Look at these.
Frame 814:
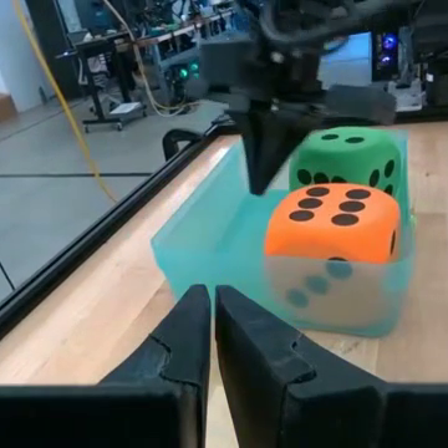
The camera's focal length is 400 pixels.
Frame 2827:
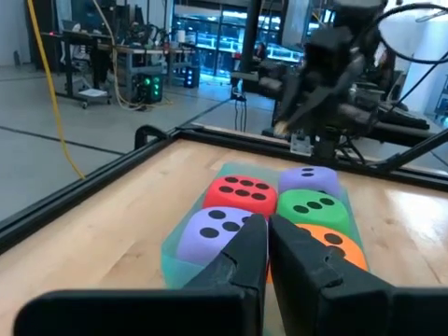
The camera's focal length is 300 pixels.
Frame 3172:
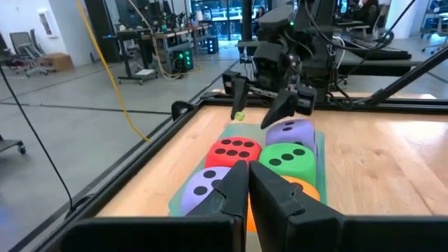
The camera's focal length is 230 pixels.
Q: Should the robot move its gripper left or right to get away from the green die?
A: left
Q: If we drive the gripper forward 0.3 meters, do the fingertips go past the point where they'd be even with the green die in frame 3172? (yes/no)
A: Yes
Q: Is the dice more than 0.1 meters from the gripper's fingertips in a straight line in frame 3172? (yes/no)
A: Yes
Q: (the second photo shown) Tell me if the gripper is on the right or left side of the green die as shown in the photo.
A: left
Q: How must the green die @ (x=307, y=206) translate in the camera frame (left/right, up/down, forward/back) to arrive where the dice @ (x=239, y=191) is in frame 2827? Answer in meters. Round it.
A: left: 0.08 / up: 0.02 / forward: 0.02
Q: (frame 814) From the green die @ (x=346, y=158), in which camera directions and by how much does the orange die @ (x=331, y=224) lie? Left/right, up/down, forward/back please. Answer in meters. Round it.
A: left: 0.05 / down: 0.06 / back: 0.09
